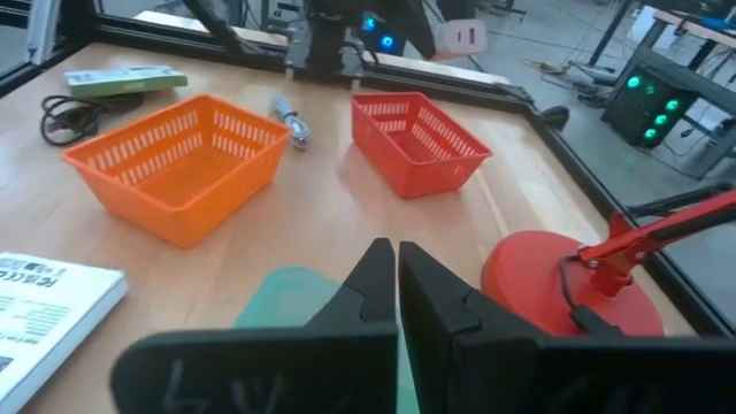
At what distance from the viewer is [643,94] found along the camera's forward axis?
3.051m

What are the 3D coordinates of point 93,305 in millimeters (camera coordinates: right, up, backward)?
(-169, -62, -229)

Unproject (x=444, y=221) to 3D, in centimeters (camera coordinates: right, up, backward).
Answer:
(8.3, -1.7, -40.0)

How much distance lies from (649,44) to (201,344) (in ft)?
14.850

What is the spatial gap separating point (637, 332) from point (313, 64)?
0.540 metres

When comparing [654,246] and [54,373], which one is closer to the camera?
[54,373]

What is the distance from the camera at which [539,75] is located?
3.883 m

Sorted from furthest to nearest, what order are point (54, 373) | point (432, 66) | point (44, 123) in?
1. point (432, 66)
2. point (44, 123)
3. point (54, 373)

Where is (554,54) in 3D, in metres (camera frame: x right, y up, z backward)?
(2.089, 1.676, -4.129)

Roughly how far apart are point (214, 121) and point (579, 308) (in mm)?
376

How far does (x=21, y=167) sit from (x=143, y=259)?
0.165 m

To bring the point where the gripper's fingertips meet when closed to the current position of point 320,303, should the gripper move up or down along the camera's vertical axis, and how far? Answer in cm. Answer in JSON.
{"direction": "down", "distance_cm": 4.0}

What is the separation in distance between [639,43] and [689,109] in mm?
828

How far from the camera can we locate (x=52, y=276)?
0.240m

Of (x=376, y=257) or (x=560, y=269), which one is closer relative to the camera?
(x=376, y=257)

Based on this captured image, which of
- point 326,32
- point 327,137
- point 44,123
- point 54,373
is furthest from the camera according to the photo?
point 326,32

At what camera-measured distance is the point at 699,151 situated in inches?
121.90

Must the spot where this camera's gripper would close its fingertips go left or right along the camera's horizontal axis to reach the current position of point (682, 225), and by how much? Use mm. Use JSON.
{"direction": "right", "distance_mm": 219}

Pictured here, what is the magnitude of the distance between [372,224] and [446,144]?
0.551 ft

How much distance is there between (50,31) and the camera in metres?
0.492

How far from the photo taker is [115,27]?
56.9 centimetres

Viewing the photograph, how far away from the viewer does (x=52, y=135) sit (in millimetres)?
372

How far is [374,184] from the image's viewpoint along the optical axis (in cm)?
42.5

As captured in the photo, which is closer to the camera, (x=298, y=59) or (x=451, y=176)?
(x=451, y=176)

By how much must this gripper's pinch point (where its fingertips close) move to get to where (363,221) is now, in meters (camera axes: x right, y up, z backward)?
(-0.013, 0.003, -0.264)

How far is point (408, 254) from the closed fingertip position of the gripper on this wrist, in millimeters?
14

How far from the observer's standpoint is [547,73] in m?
3.904
